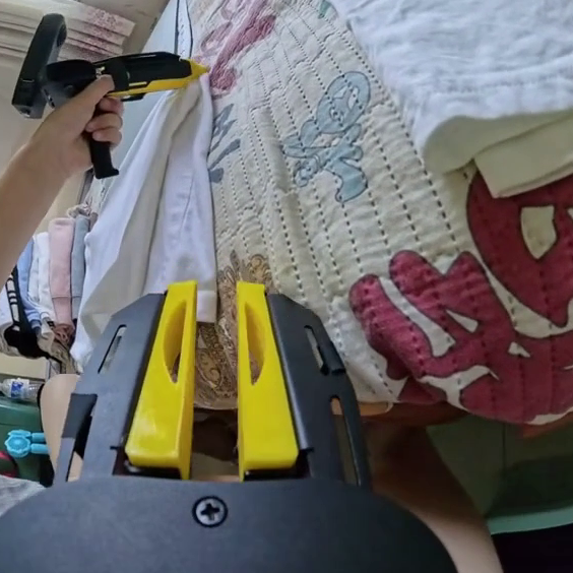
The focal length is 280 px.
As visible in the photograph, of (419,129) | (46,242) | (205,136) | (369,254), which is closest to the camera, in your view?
(419,129)

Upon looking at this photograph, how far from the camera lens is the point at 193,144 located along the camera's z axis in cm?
38.4

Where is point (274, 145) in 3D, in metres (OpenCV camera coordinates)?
(-0.007, -0.136, 0.262)

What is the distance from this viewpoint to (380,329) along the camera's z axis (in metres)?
0.182

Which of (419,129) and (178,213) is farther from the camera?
(178,213)

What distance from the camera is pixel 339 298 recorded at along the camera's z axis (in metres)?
0.207

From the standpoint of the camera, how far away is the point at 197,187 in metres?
0.345

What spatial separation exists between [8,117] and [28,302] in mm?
2867

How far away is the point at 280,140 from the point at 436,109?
168 millimetres

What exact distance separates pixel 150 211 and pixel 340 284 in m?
0.317

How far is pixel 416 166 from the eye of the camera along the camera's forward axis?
6.58 inches

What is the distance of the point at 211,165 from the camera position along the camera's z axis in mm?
349

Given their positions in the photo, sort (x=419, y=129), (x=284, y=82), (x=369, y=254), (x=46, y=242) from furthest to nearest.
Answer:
(x=46, y=242) > (x=284, y=82) > (x=369, y=254) > (x=419, y=129)

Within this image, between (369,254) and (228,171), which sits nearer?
(369,254)

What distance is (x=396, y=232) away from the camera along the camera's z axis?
0.180 meters

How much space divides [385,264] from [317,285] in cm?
5.5

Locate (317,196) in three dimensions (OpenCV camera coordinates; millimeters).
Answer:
(26, -71, 223)

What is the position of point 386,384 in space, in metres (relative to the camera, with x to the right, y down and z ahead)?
(0.073, 0.067, 0.194)

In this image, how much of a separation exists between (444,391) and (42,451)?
1.775 meters

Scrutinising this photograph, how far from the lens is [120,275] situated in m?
0.347

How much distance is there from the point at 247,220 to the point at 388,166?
0.473 feet

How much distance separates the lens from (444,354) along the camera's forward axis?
16.4cm

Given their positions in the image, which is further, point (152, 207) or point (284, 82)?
point (152, 207)
